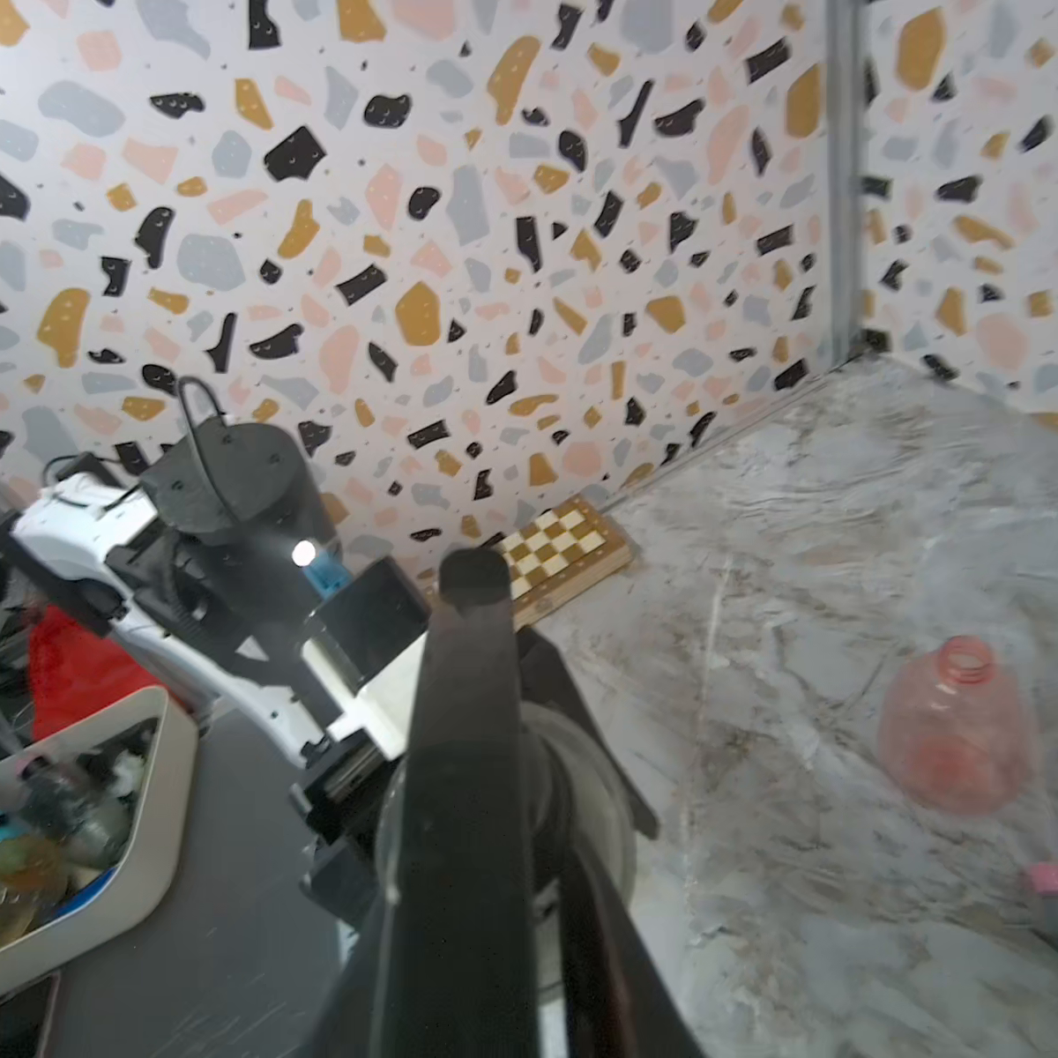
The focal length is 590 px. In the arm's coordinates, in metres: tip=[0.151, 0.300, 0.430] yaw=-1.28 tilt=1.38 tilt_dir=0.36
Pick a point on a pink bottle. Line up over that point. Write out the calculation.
Pink bottle: pixel (953, 747)
Going straight down, the gripper lands at: (501, 863)
Error right in the picture ≈ 0.196 m
Error up in the picture ≈ 0.184 m
Picture right, in the arm's axes = (cos(yaw), sin(yaw)) = (cos(-1.28), sin(-1.28)) = (0.287, -0.958)
Picture up, in the arm's axes = (-sin(yaw), cos(yaw)) = (0.958, 0.287)
Move = error right × picture right + error up × picture up = 0.196 × (0.287, -0.958) + 0.184 × (0.958, 0.287) = (0.233, -0.135) m
Goal = tip + move = (0.151, 0.300) + (0.233, -0.135) = (0.384, 0.165) m
Distance to move = √(0.233² + (-0.135)²) = 0.269 m
Lined up to begin with (within 0.02 m)? 0.269 ≥ 0.02, so no
